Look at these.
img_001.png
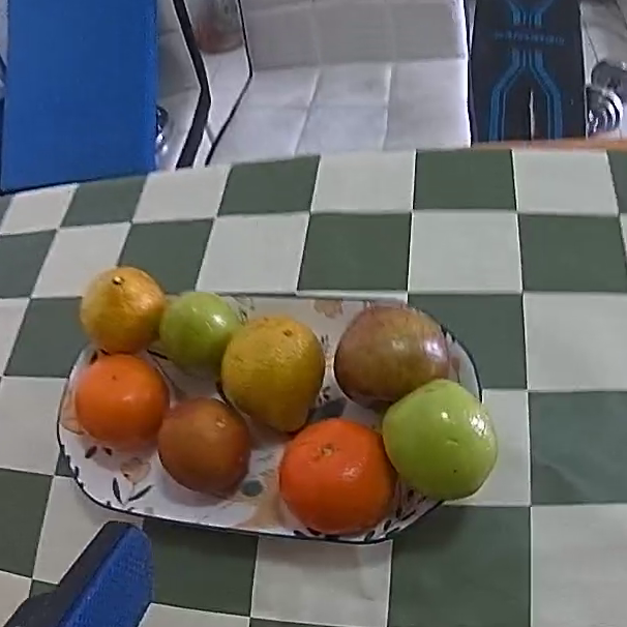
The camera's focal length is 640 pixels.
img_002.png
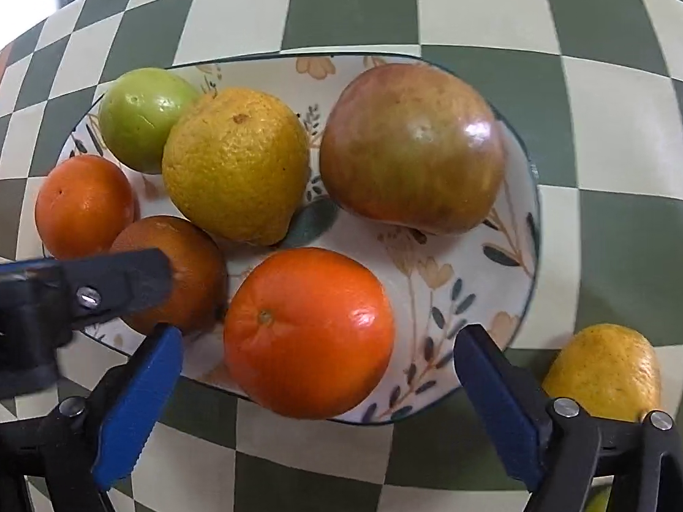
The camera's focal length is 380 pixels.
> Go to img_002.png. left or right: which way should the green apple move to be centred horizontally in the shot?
right
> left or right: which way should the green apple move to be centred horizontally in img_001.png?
left
